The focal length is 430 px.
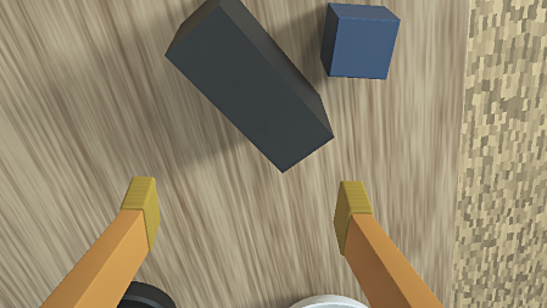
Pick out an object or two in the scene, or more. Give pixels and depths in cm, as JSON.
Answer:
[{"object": "cube", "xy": [358, 40], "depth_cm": 26.1}, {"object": "block", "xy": [250, 79], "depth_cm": 24.2}]

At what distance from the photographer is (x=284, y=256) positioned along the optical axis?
0.41 m

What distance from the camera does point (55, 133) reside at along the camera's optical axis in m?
0.33

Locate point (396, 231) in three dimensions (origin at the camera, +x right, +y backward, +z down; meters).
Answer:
(0.112, -0.394, 0.071)

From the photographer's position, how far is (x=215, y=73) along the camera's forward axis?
23.9 centimetres

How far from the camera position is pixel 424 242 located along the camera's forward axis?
0.40 meters

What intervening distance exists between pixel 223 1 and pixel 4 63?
176 mm

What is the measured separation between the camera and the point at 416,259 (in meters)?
0.41

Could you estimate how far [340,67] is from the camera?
0.27 metres

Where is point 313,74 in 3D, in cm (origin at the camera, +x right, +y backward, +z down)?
(2.9, -31.1, -5.7)

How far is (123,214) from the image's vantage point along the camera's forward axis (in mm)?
138

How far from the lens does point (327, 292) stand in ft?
1.42
